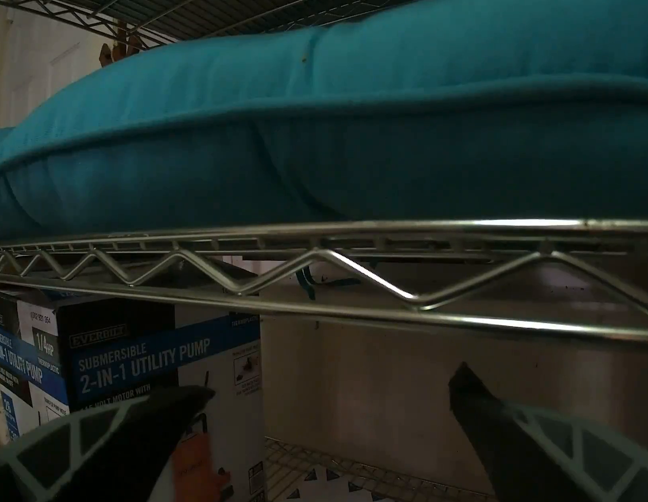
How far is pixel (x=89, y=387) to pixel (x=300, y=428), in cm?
approx. 50.6 cm
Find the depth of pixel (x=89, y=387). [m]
approx. 0.295 m
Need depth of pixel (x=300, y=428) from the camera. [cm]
approx. 71.9 cm
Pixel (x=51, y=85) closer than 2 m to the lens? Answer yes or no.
yes
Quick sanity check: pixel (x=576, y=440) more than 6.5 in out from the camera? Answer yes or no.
no
